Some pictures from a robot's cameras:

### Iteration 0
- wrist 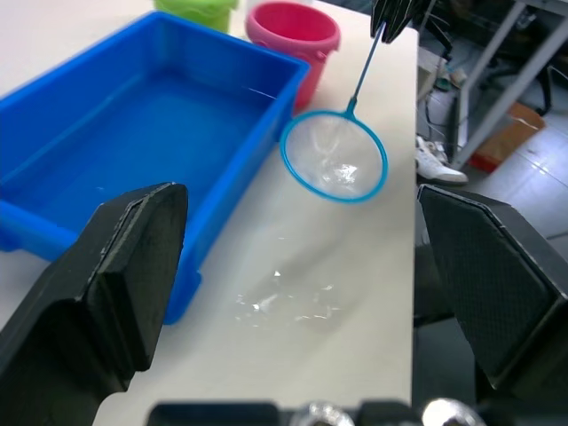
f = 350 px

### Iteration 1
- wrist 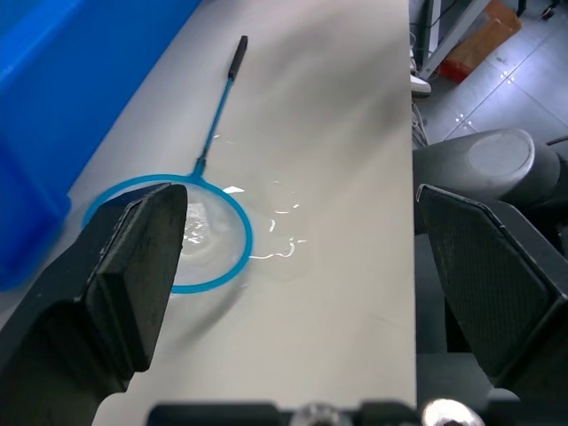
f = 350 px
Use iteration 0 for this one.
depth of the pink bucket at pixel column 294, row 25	17.4 inches
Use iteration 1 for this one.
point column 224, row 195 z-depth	7.3 inches
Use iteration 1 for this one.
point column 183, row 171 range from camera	7.3 inches
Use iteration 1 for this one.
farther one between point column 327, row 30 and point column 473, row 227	point column 327, row 30
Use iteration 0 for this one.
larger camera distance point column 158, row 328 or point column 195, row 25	point column 195, row 25
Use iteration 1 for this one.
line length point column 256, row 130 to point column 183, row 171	2.0 inches
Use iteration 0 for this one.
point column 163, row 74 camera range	16.2 inches
